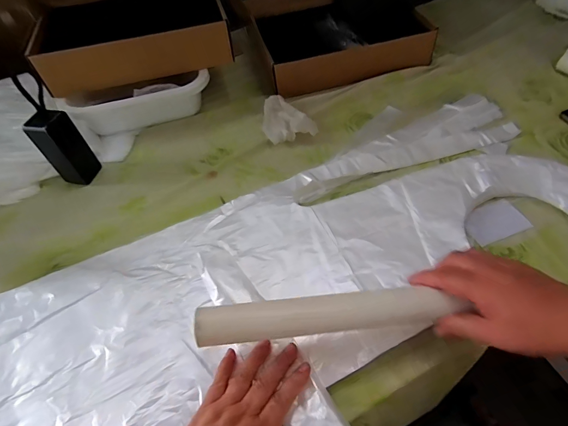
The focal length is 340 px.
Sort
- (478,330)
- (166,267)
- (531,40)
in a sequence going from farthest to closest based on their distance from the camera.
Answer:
(531,40) → (166,267) → (478,330)

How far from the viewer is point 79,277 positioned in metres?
0.493

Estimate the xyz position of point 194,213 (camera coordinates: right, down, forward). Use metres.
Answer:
(-0.150, 0.001, 0.577)

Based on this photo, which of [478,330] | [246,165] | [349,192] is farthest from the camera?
[246,165]

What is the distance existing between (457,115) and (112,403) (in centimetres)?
70.2

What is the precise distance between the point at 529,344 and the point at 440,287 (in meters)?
0.086

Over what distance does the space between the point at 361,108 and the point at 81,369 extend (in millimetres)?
642

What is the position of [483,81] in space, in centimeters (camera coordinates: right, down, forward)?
(41.8, -27.5, 71.7)

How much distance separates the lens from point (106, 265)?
19.62 inches

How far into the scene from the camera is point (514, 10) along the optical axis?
2.881ft

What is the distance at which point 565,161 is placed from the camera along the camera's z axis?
56.5 cm

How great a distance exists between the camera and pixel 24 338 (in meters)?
0.447

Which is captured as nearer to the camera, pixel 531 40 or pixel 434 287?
pixel 434 287

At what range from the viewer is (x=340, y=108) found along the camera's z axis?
713mm

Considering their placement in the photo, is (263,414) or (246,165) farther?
(246,165)

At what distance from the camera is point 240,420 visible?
1.117 feet

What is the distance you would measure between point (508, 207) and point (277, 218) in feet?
1.150

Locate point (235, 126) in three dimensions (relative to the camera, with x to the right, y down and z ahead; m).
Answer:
(-0.101, -0.180, 0.707)

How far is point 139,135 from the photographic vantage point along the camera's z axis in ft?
2.332

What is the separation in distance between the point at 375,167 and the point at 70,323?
51.0 cm

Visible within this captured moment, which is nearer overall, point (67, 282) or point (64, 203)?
point (67, 282)

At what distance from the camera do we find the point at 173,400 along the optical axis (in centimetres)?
38.6

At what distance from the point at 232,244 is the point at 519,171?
458 mm
